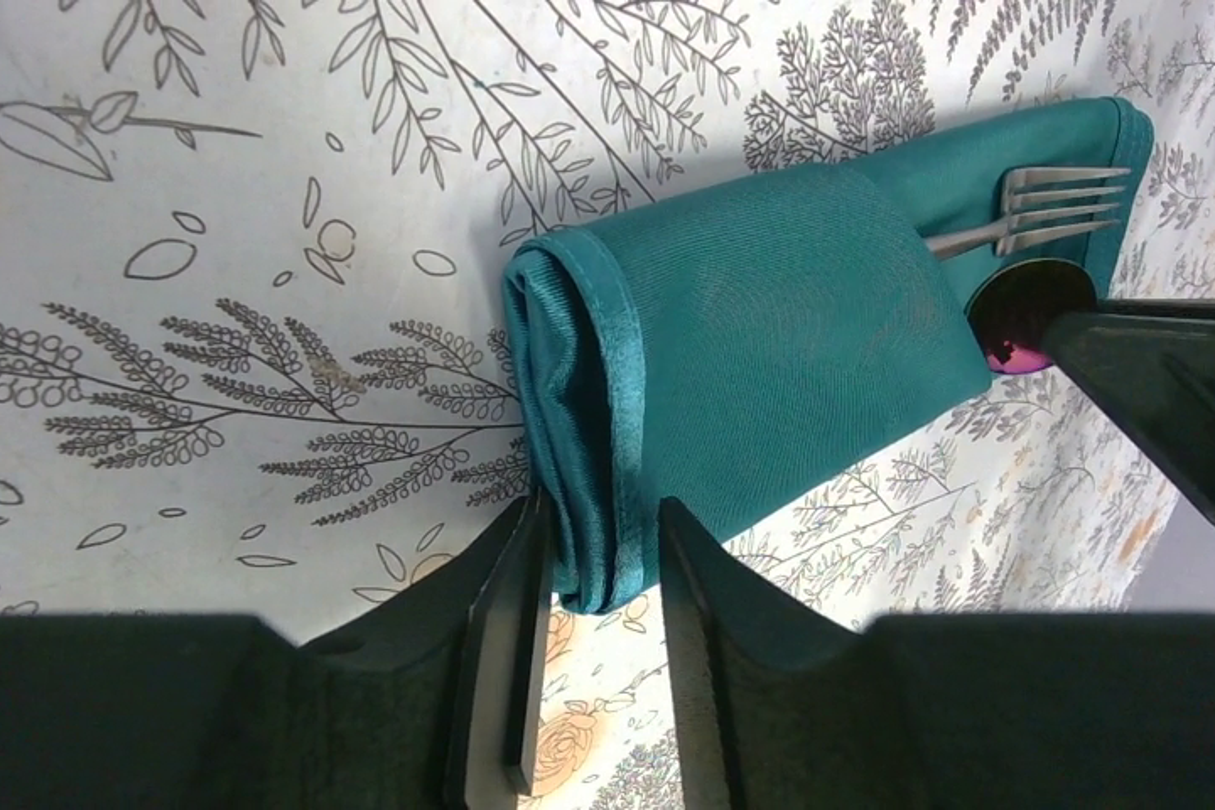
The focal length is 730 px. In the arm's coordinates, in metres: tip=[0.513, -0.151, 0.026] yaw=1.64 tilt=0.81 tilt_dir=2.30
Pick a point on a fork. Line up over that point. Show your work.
Fork: at (1009, 232)
Spot straight below the gripper: (598, 504)
Offset right in the image ≈ 0.161 m
Offset up in the image ≈ 0.039 m
Image right, in the arm's axes = (cos(yaw), sin(yaw)) = (cos(1.64), sin(1.64)) = (-0.069, 0.998)
Image up, in the arm's axes = (-sin(yaw), cos(yaw)) = (-0.998, -0.069)
Move = offset right · image right + offset up · image up = 0.161 · (-0.069, 0.998) + 0.039 · (-0.998, -0.069) = (-0.050, 0.158) m
New position = tip + move = (0.513, -0.151) + (-0.050, 0.158) = (0.463, 0.007) m
Length of the move = √((-0.050)² + 0.158²) = 0.166 m
Lined up already (within 0.02 m)? 0.166 ≥ 0.02, so no
